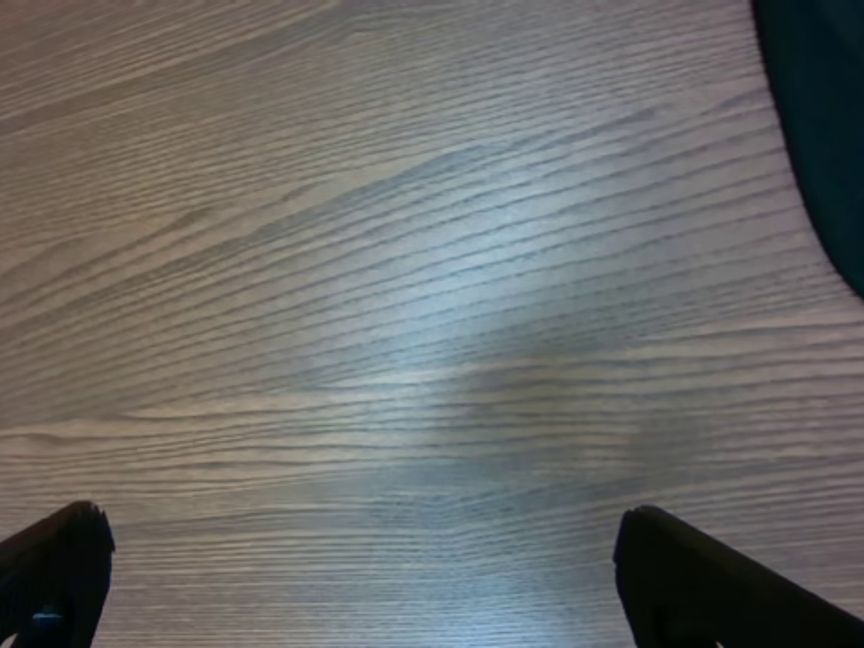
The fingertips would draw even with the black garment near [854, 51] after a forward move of 0.234 metres.
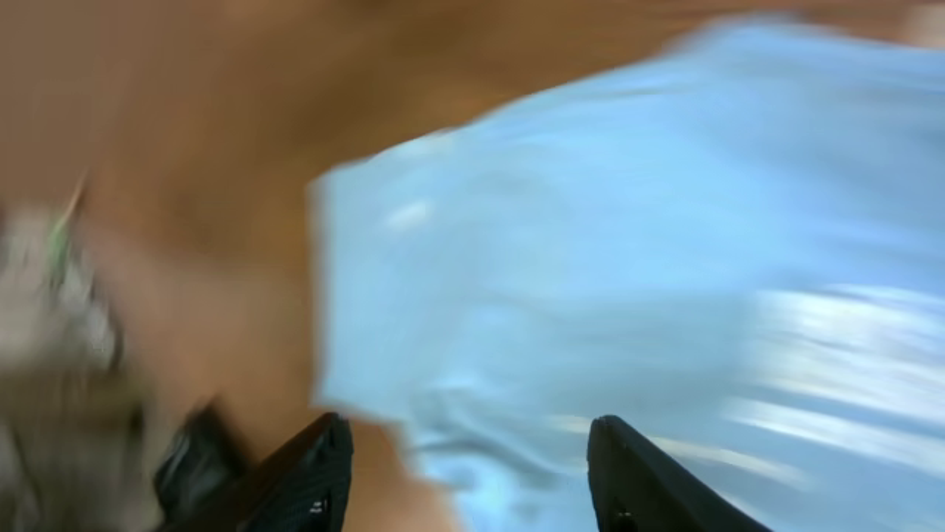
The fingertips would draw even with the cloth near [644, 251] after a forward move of 0.184 metres.
